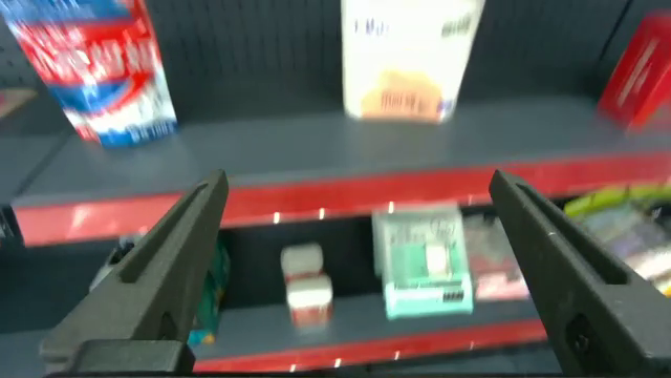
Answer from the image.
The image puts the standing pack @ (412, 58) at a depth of 41 cm.
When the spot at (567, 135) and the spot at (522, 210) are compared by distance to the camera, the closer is the spot at (522, 210).
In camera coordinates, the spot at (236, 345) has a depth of 67 cm.
